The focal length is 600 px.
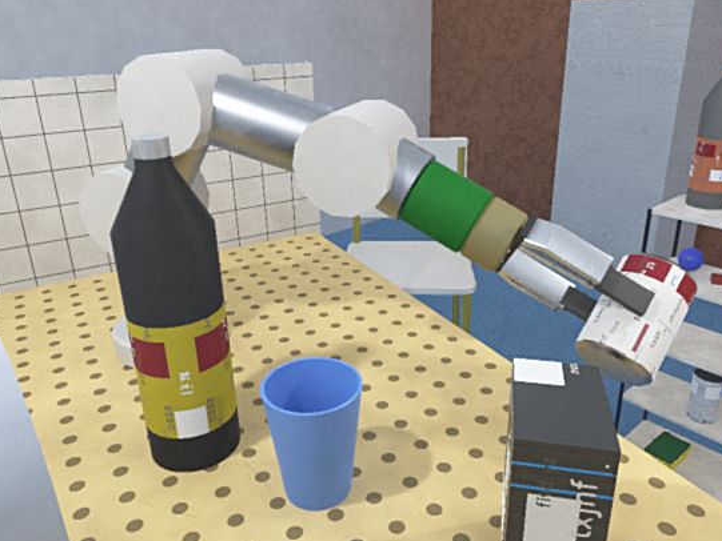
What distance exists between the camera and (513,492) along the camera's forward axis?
390mm

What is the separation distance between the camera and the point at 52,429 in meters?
0.648

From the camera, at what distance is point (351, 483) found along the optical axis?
55.4 centimetres

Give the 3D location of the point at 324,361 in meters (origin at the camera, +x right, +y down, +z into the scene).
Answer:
(-0.033, 0.083, 0.554)

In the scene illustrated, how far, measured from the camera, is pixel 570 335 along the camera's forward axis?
8.261 feet

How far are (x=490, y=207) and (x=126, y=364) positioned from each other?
0.485 metres

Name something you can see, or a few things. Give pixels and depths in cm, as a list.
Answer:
- box [557,469]: 37.5 cm
- cup [318,436]: 49.0 cm
- bottle [175,313]: 51.8 cm
- can [633,335]: 54.2 cm

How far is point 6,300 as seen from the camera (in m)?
0.946

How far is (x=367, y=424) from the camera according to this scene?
641 millimetres

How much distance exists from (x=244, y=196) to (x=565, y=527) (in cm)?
85.1

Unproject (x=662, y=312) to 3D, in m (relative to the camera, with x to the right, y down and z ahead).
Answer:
(0.274, 0.038, 0.548)

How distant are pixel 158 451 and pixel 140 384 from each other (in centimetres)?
7.1

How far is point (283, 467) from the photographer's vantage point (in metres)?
0.522

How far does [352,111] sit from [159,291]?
9.82 inches

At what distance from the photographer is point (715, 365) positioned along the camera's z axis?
4.470ft
